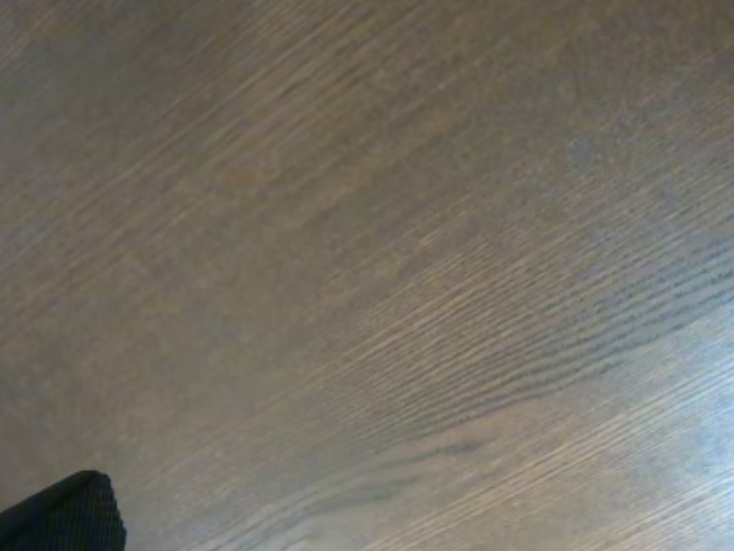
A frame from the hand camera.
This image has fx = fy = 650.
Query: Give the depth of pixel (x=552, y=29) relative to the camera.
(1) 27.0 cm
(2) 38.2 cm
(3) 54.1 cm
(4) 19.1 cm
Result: (1)
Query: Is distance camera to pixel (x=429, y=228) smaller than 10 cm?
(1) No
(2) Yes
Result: (1)
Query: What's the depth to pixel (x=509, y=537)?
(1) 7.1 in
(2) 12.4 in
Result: (2)
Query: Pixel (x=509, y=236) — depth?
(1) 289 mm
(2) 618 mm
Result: (1)
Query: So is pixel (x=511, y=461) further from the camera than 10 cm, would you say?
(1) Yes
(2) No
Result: (1)
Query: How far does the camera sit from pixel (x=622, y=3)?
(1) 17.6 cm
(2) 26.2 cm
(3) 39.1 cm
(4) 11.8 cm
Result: (2)
